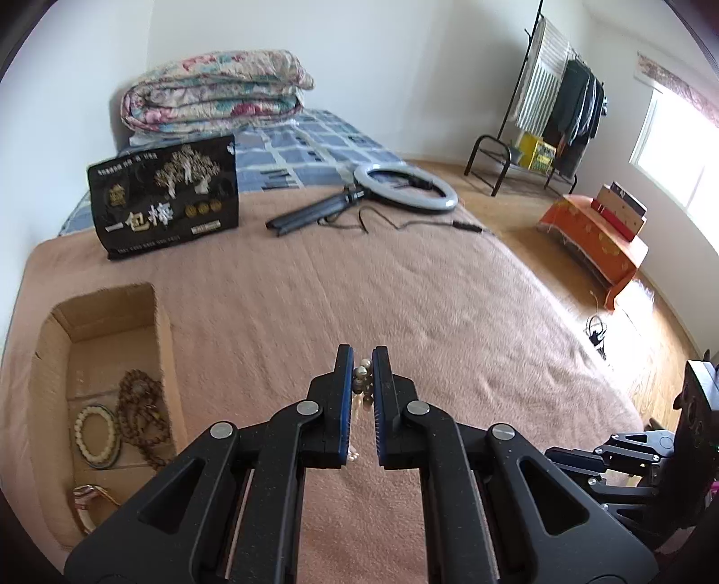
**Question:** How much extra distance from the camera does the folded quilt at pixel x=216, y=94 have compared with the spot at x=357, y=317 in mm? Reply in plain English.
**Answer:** With the spot at x=357, y=317 set to zero depth, the folded quilt at pixel x=216, y=94 sits at 380 mm.

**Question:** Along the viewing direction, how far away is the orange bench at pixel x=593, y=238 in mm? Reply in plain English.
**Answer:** The distance from the camera to the orange bench at pixel x=593, y=238 comes out to 1154 mm.

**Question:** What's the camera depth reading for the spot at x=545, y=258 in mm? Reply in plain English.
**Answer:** The spot at x=545, y=258 has a depth from the camera of 1234 mm.

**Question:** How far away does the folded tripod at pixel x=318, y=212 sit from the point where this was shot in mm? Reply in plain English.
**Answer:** The folded tripod at pixel x=318, y=212 has a depth from the camera of 448 mm.

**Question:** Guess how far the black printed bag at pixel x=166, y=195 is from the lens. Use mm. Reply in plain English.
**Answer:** The distance from the camera to the black printed bag at pixel x=166, y=195 is 304 mm.

